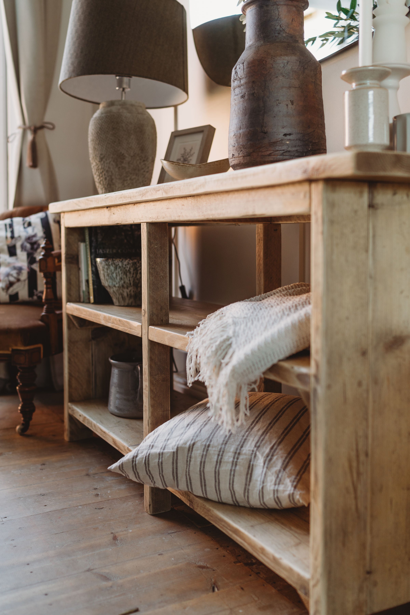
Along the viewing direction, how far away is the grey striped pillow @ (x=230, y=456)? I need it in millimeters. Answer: approx. 1847 mm
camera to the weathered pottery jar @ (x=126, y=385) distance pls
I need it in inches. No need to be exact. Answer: approx. 98 in
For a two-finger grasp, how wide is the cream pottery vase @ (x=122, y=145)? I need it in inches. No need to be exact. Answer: approx. 9 in
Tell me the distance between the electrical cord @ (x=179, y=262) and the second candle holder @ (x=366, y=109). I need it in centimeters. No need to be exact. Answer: approx. 163 cm
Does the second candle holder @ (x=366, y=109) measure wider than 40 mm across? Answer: yep
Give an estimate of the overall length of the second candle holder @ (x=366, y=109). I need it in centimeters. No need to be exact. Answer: approx. 16 cm
